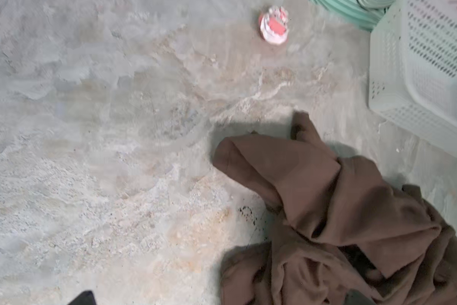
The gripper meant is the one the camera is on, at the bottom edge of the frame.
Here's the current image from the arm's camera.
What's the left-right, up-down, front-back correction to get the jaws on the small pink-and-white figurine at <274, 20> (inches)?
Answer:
The small pink-and-white figurine at <274, 20> is 3.7 inches to the right, 3.3 inches up and 15.8 inches forward.
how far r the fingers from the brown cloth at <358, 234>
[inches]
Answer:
Estimated at 12.1 inches.
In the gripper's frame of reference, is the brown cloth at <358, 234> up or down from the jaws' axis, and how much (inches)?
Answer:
The gripper's vertical error to the brown cloth at <358, 234>, expressed in its own frame, is 6.0 inches down.
